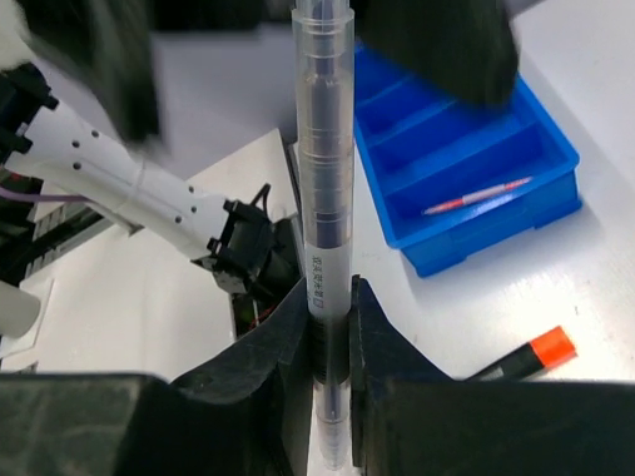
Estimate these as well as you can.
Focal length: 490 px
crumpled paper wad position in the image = not in the image
